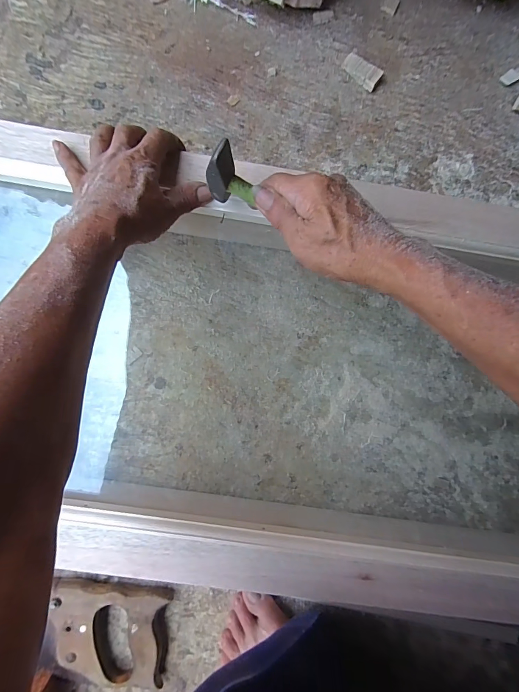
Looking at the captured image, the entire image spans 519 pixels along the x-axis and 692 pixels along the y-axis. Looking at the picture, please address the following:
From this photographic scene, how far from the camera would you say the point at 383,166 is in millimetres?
478

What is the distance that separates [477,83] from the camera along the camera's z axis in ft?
1.619

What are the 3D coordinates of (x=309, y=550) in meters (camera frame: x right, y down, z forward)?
(0.050, 0.205, 0.330)

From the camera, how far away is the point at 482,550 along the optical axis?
35.9 centimetres

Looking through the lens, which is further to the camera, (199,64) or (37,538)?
(199,64)

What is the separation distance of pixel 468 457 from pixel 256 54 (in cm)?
65.1

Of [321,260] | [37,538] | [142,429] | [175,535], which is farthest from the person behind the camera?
[142,429]

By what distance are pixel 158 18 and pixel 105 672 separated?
0.882m

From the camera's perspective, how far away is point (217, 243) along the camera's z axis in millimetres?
454

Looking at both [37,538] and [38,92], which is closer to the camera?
[37,538]

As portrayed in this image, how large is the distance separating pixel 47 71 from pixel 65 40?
0.054 m

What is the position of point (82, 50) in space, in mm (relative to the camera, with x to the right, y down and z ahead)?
(-253, -422, 470)

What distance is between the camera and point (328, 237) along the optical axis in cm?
24.7

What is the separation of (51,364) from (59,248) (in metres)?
0.088

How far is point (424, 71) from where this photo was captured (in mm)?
492

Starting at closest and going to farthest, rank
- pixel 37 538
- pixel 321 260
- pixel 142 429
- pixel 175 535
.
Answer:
pixel 37 538 < pixel 321 260 < pixel 175 535 < pixel 142 429

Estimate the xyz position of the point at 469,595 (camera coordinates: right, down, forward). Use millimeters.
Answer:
(214, 254, 335)

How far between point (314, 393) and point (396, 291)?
235 mm

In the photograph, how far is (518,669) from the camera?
44.2 cm

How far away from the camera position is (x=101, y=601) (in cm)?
40.0

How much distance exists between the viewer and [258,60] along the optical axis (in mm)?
481

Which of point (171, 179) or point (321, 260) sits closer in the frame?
point (321, 260)

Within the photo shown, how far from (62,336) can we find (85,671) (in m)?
0.454
